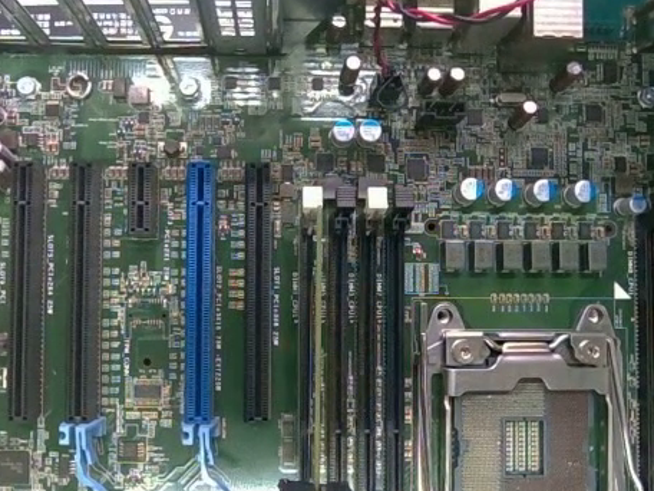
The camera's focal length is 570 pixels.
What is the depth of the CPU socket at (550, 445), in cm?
20.9
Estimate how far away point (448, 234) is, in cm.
20.8
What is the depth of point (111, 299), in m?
0.20
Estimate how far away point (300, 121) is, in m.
0.21
